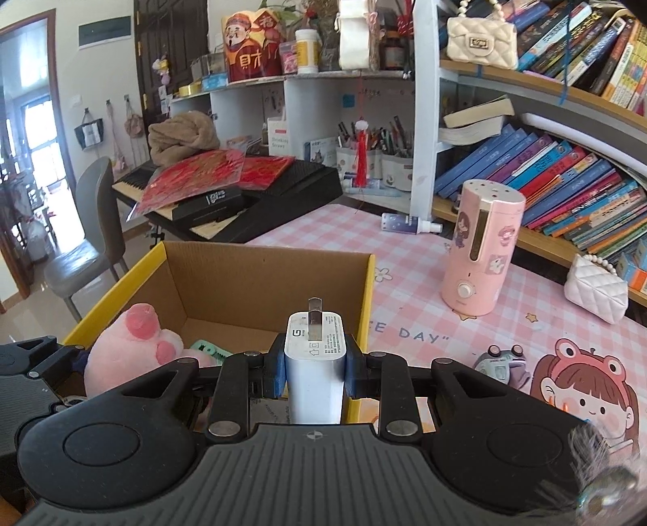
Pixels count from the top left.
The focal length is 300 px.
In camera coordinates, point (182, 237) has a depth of 25 in.
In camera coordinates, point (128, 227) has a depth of 91 in.
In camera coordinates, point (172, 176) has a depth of 32 in.
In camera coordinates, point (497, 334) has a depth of 13 in.
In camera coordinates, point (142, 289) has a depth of 11 in.
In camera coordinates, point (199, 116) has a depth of 38 in.
